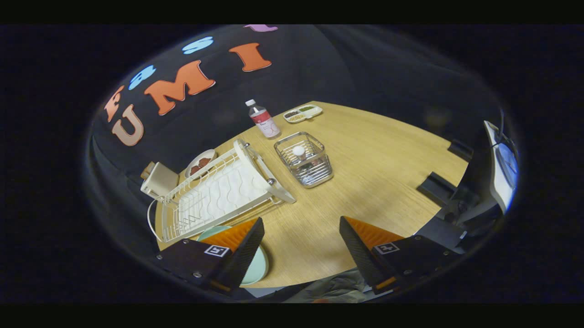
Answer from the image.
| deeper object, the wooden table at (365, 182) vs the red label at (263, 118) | red label |
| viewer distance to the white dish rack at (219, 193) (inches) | 15.8 |
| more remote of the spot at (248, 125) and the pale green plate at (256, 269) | spot at (248, 125) |
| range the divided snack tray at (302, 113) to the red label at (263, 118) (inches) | 7.6 |
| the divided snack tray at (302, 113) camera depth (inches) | 22.4 |
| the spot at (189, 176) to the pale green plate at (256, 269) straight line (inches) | 21.6 |
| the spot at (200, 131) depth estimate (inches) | 24.3 |
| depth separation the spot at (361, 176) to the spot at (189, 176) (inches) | 9.5 |
